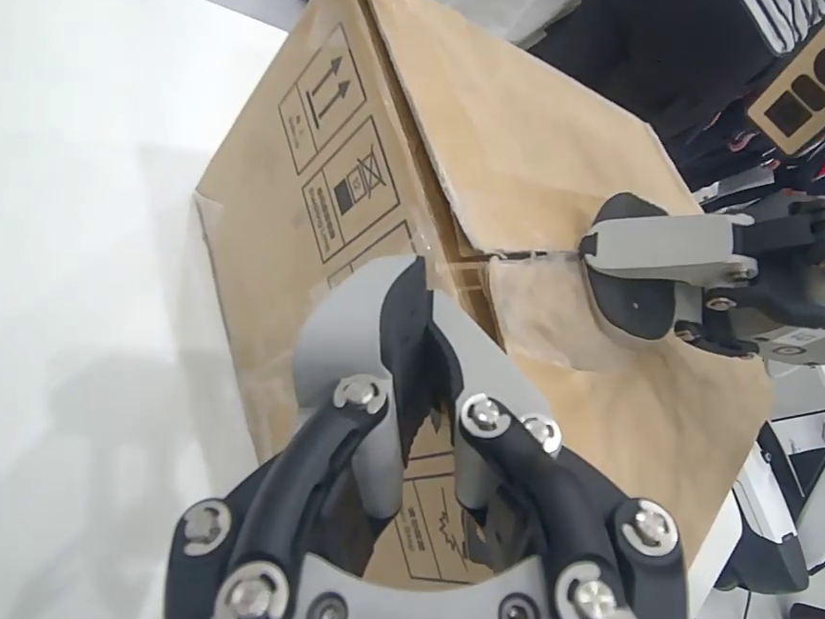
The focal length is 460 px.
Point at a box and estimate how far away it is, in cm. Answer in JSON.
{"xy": [395, 129], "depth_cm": 14.9}
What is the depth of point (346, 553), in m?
0.083
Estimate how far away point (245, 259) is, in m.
0.224
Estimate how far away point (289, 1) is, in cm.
132.5
